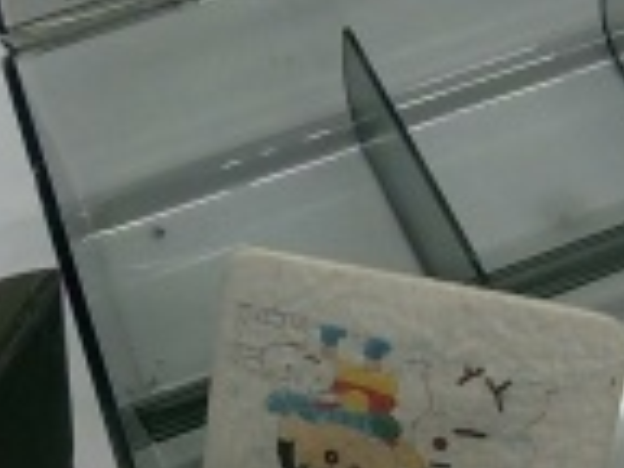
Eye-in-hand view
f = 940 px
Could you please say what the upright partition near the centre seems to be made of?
It seems to be made of glass or clear plastic.
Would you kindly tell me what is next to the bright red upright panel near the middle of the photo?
The upright panel is actually greyish-green, not red.
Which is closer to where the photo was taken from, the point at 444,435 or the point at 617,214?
The point at 444,435, it seems.
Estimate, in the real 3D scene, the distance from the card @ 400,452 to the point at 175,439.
My estimate is 4.8 cm.
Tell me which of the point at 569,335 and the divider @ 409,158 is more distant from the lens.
My answer is the divider @ 409,158.
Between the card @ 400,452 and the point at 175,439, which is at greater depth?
Looks like the point at 175,439.
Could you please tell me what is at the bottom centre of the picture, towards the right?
It is a pale, flat, rounded-corner piece with a colourful cartoon design printed on it.
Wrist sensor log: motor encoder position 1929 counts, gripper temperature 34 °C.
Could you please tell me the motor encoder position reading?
1929 counts
